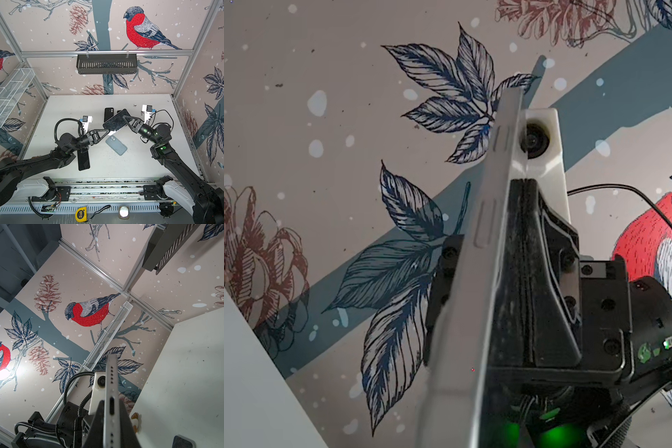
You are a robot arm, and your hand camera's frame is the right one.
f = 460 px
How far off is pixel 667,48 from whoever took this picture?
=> 640 mm
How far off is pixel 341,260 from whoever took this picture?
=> 685 mm
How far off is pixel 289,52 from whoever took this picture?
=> 699 mm
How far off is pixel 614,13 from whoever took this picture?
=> 649 mm
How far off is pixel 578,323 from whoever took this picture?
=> 196 mm
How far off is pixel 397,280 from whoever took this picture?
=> 676 mm
